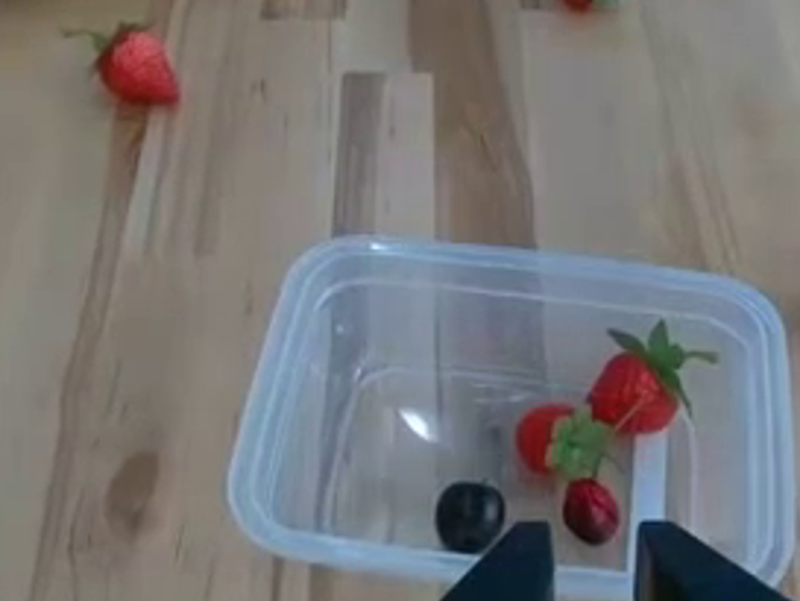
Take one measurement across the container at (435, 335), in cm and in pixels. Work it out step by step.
Real size: about 17.7 cm
Edges: (253, 389), (792, 451)
Size in the image = sqrt((792 - 253)^2 + (451 - 389)^2) = 543 px
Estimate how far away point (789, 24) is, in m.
0.493
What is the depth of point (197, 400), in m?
0.358
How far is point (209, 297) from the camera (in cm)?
38.3
